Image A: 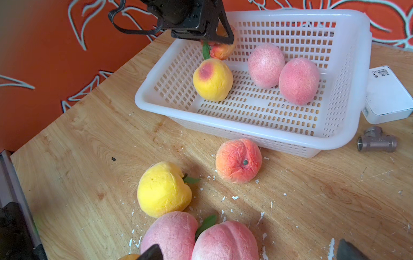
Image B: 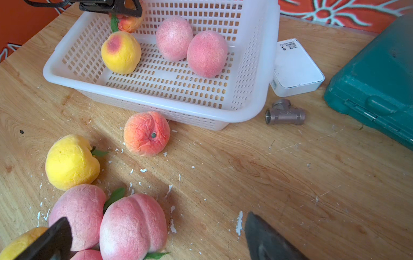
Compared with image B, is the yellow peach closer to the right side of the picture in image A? yes
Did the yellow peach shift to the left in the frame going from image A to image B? yes
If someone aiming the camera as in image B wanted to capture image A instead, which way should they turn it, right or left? left
